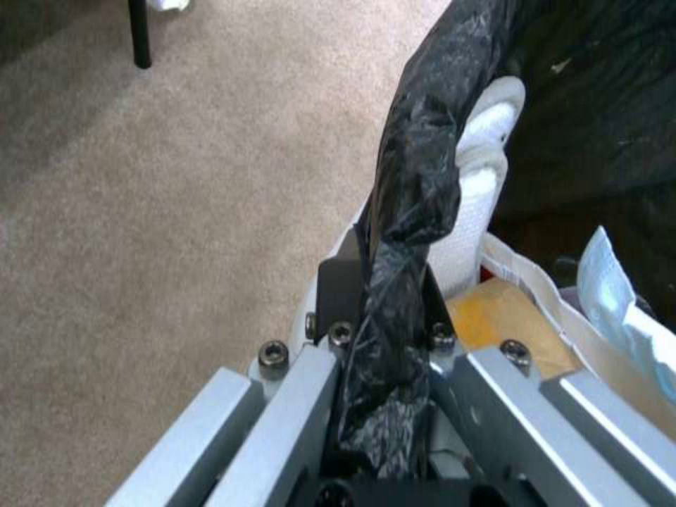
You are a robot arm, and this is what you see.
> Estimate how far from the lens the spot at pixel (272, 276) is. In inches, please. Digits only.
19.4
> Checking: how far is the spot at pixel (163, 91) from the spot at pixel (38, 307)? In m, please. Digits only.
0.306
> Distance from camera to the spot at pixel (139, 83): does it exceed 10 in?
yes
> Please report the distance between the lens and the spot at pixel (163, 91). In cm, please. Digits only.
56.1
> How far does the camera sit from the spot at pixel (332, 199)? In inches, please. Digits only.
23.2
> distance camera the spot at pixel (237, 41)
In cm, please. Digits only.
67.1
